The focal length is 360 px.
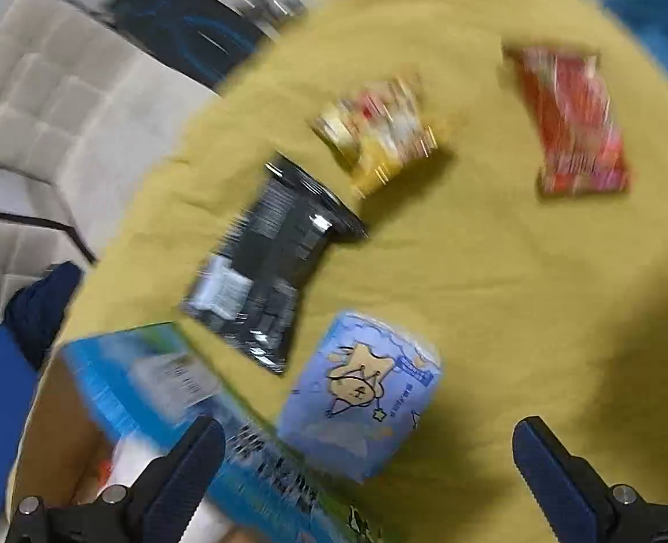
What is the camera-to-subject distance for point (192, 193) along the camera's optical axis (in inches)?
12.19

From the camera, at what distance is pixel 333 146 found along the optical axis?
283 millimetres

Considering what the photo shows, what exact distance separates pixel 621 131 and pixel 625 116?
0.082 feet

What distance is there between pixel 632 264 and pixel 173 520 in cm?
34.1

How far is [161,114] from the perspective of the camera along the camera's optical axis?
31.62 inches

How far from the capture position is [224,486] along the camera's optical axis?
15.7 centimetres

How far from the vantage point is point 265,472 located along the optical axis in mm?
198

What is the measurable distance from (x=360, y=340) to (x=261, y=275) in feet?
0.31

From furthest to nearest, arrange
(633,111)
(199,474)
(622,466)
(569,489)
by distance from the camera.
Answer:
(633,111) > (622,466) > (199,474) > (569,489)

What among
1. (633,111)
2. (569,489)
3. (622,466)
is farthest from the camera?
(633,111)

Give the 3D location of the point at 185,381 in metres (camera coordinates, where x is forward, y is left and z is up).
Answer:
(0.223, 0.109, -0.075)

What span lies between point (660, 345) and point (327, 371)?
0.29 meters

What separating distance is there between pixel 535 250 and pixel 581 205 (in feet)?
0.21

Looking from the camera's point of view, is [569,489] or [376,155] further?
[376,155]

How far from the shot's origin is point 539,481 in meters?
0.07

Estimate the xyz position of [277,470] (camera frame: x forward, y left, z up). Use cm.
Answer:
(21.0, 4.3, -13.7)

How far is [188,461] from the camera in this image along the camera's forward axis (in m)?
0.08

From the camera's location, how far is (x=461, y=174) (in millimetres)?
257

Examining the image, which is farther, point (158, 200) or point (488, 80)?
point (158, 200)

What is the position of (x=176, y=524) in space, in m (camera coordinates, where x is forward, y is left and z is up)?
(0.067, 0.045, -0.065)

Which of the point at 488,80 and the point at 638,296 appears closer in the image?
the point at 638,296

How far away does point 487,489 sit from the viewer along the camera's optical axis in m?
0.21

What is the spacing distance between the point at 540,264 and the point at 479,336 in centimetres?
7.7
